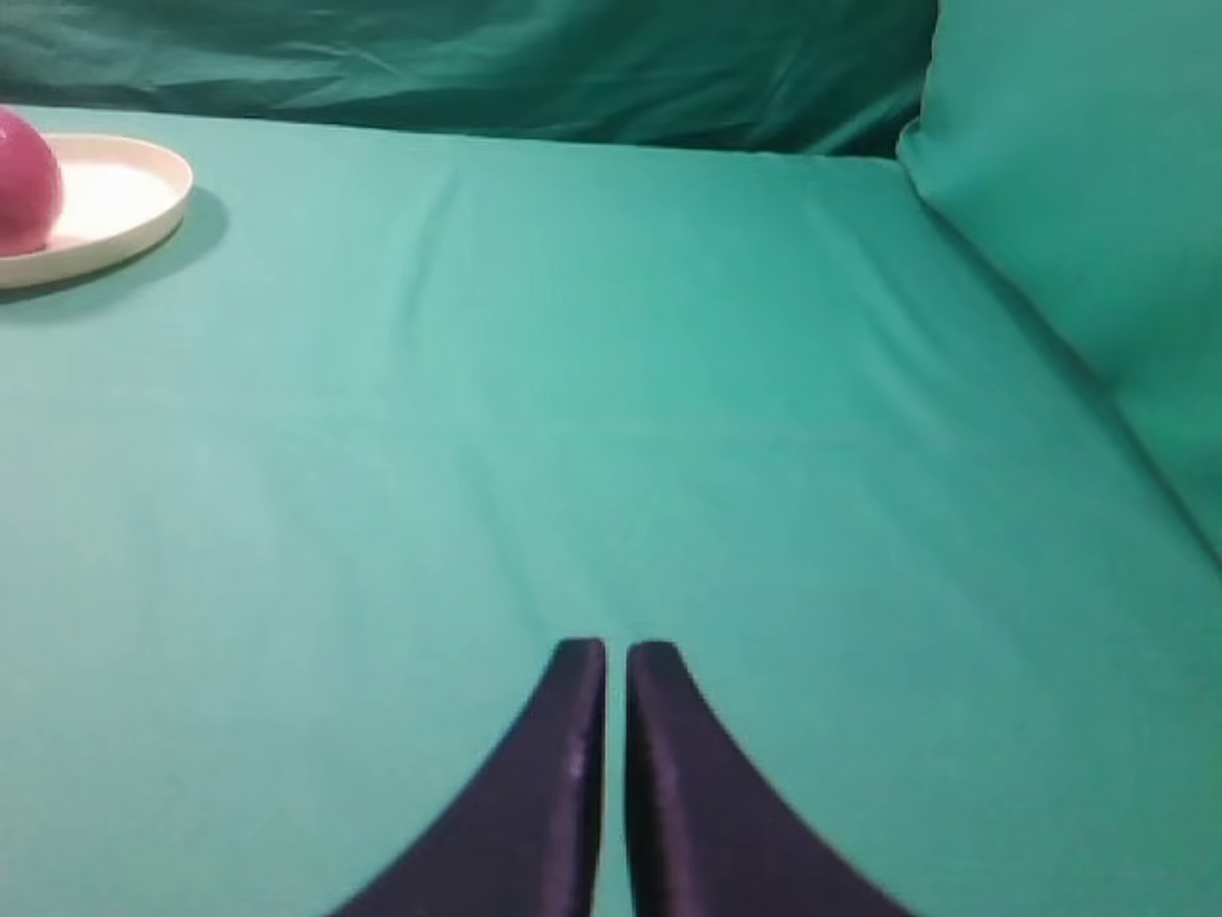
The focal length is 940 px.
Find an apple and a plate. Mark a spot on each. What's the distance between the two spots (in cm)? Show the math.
Apple: at (31, 182), depth ≈ 47.0 cm
Plate: at (125, 186), depth ≈ 56.5 cm
Difference in the image plane ≈ 2.4 cm
Depth difference = 56.5 - 47.0 = 9.5 cm
Total distance = √(difference in the image plane² + depth difference²) = √(2.4² + 9.5²) = 9.8 cm
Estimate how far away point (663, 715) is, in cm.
9.6
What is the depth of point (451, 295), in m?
0.488
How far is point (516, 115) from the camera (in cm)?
69.9
